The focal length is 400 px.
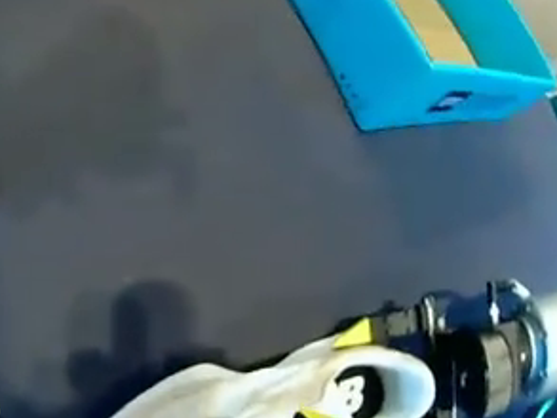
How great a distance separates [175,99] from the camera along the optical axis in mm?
387

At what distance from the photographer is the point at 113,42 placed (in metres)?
0.382

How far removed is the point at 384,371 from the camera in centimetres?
33.0

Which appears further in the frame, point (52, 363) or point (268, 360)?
point (268, 360)

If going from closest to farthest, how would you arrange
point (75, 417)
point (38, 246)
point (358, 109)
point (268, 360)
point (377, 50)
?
1. point (75, 417)
2. point (38, 246)
3. point (268, 360)
4. point (377, 50)
5. point (358, 109)

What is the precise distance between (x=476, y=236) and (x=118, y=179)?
455 millimetres

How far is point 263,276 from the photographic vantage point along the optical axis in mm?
369

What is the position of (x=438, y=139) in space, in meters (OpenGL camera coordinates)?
(0.228, 0.099, -0.527)

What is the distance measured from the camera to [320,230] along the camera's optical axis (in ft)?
1.335

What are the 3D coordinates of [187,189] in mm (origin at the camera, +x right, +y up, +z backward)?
(-83, 19, -364)

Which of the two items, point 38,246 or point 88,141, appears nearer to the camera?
point 38,246

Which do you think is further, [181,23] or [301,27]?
[301,27]

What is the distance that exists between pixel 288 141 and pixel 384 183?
0.414ft

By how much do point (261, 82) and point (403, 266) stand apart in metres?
0.254

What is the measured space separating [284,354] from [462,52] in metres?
0.603

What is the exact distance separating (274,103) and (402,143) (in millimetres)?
174

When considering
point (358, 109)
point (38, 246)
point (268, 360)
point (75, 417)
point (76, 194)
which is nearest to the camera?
point (75, 417)

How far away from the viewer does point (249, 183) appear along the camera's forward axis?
391mm

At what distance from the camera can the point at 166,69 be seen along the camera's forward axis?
39.5 centimetres

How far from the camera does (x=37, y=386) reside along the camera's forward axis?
26.3 centimetres

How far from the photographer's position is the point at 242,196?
38.4cm

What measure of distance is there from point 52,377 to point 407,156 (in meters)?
0.459

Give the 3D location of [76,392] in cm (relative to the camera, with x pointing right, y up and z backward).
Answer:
(-16.0, -15.2, -27.6)
